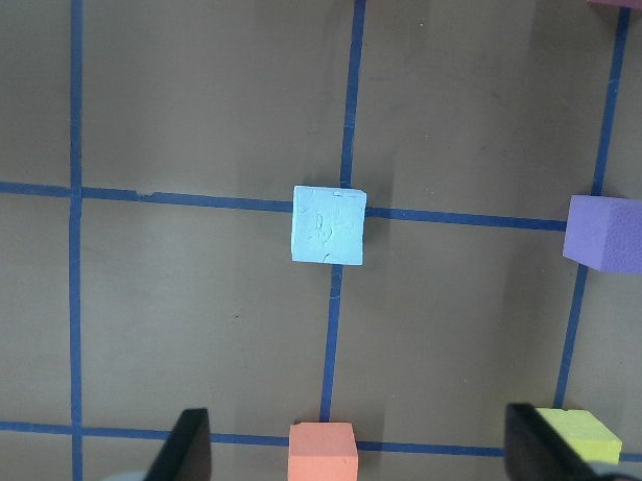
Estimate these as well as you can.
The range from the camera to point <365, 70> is 43.0 cm.
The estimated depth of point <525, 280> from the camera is 46.9 cm.
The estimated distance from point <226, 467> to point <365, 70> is 41.0 cm.
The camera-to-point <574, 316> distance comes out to 47.8 cm.
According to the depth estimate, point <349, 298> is 46.6 cm from the camera.
